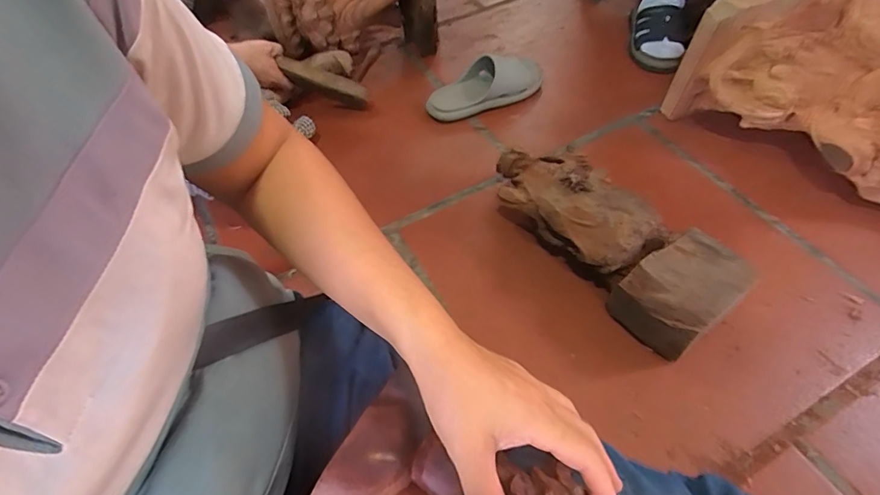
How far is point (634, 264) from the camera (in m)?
0.600
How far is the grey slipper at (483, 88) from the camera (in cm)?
91.7
